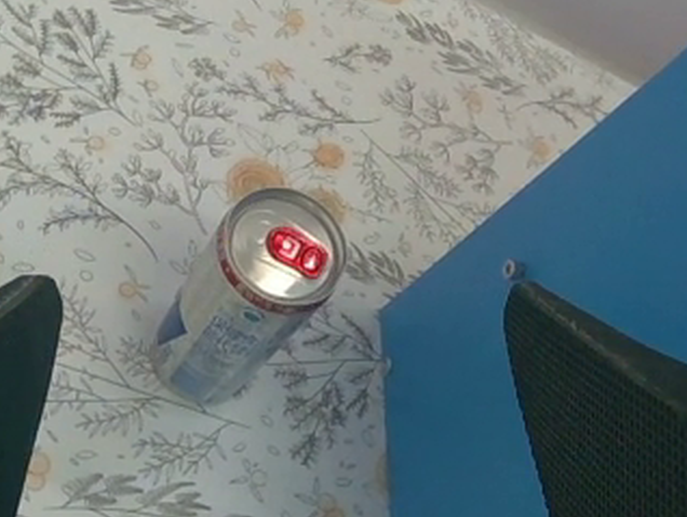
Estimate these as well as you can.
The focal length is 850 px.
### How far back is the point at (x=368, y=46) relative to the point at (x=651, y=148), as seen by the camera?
about 27.9 cm

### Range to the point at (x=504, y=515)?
about 35.6 cm

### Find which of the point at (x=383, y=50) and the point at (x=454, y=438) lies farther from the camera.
the point at (x=383, y=50)

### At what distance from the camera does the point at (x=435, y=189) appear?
about 54.9 cm

